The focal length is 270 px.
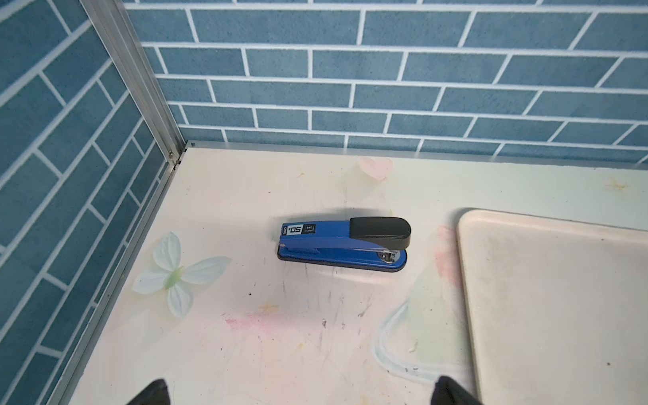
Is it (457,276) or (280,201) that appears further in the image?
(280,201)

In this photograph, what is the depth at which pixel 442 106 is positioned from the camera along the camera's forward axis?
1.366 feet

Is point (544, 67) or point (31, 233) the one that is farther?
point (544, 67)

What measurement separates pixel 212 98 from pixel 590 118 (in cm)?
54.7

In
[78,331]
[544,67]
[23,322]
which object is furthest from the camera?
[544,67]

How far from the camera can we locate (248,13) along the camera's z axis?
324 millimetres

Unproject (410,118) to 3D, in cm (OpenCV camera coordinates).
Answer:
(12.6, -11.4, 43.0)

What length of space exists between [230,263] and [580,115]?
20.56 inches

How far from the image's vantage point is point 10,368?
225 mm

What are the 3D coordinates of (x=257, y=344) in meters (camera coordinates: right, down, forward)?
(-0.071, 0.141, 0.266)

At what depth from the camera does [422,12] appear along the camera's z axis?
1.078ft

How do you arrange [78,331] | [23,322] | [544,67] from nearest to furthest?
[23,322]
[78,331]
[544,67]

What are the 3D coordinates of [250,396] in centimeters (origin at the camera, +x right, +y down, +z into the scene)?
(-7.1, 17.5, 23.8)

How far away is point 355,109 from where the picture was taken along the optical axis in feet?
1.370

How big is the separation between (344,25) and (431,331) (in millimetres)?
335

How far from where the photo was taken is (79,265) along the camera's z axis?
12.02 inches

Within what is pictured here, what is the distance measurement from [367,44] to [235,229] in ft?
0.890

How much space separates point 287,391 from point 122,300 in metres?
0.216

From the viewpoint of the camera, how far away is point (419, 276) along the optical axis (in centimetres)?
32.6

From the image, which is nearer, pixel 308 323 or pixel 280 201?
pixel 308 323

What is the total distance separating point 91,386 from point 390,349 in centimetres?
30.5

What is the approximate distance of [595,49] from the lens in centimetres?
36.3

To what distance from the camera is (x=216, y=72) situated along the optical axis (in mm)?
375
